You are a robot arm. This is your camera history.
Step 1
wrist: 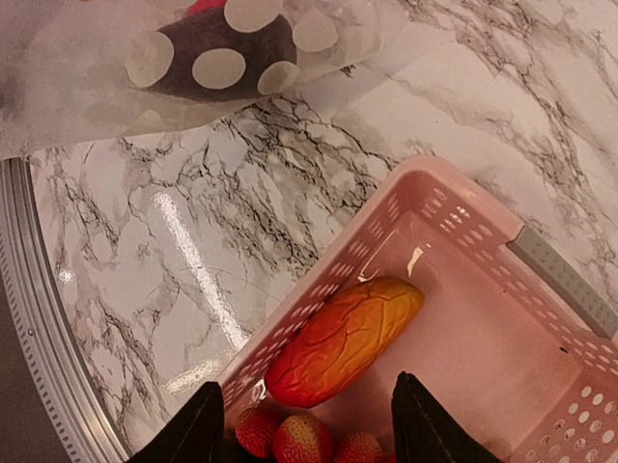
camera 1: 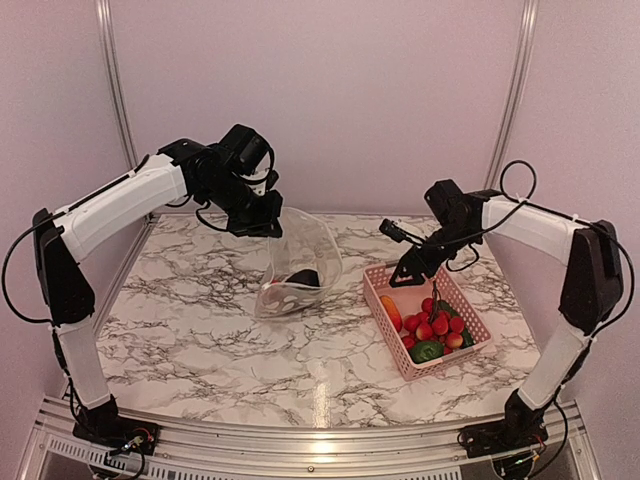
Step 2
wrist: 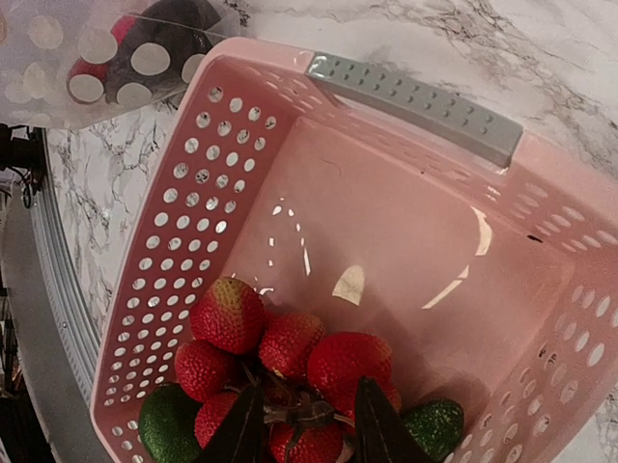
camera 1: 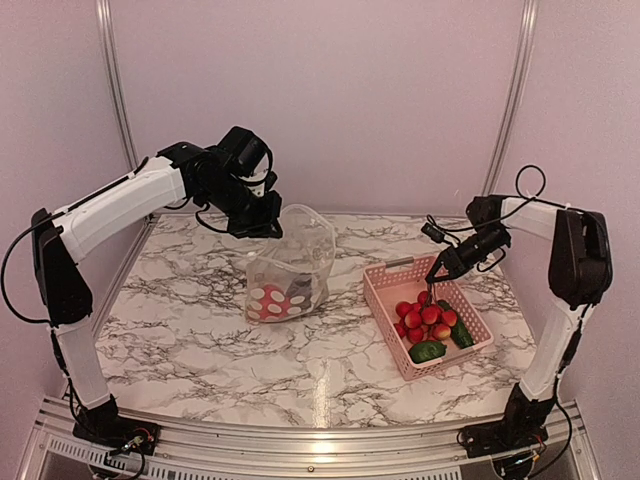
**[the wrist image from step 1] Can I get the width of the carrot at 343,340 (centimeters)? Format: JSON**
{"answer_cm": 4.6}

